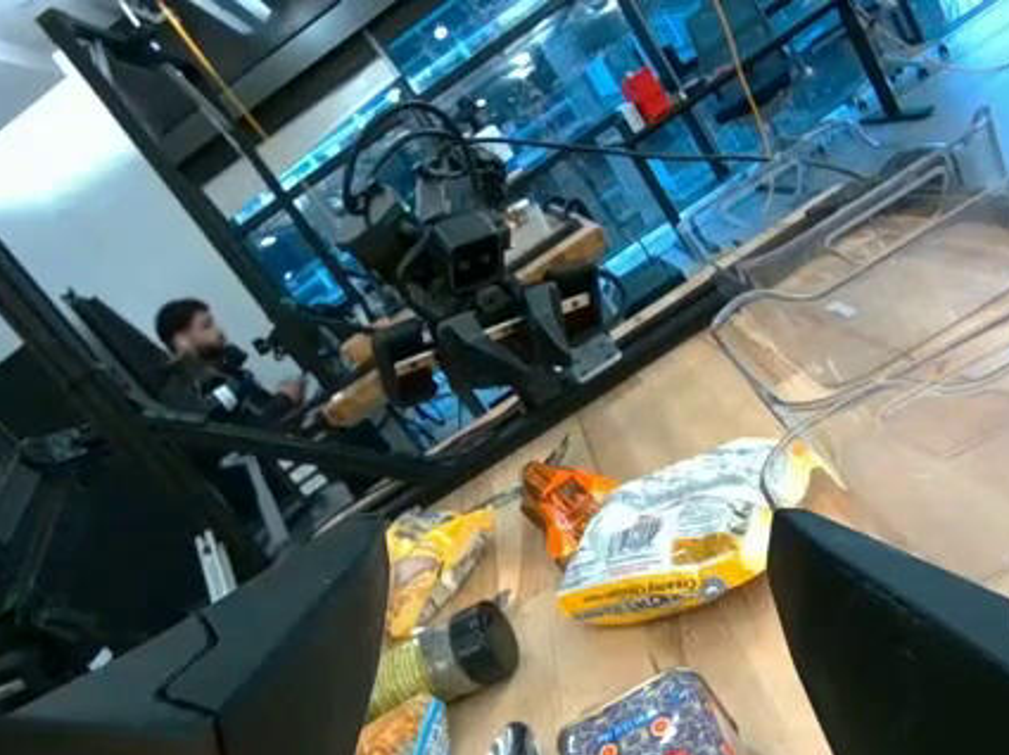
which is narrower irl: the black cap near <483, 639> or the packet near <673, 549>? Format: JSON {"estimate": "black cap"}
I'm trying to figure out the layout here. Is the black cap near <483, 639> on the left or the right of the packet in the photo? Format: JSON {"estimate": "left"}
